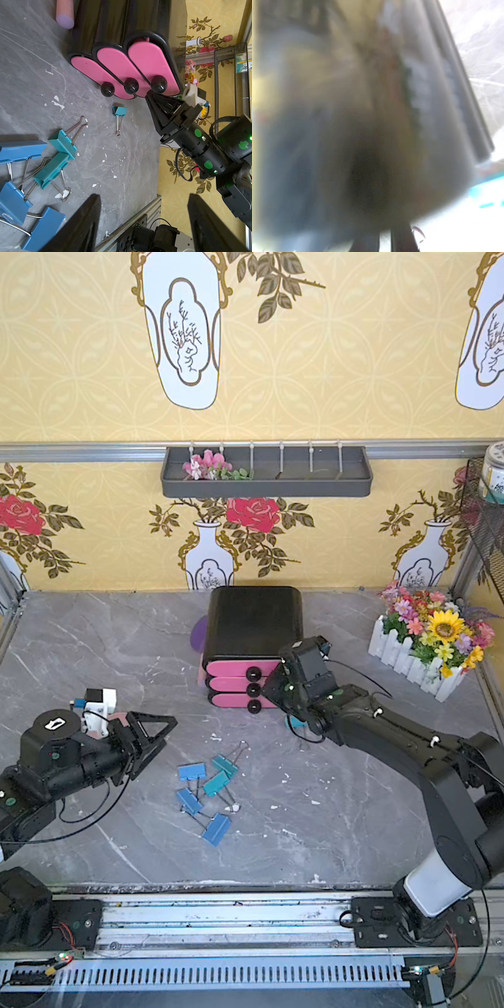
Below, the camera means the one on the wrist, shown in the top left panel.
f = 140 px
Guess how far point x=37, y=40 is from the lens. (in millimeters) 226 millimeters
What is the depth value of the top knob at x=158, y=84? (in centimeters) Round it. 24 centimeters
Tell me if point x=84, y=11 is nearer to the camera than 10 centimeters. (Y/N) N
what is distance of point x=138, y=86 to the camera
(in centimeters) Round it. 28 centimeters
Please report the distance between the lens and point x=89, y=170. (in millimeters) 319 millimeters
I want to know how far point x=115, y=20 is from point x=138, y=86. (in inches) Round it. 4 inches
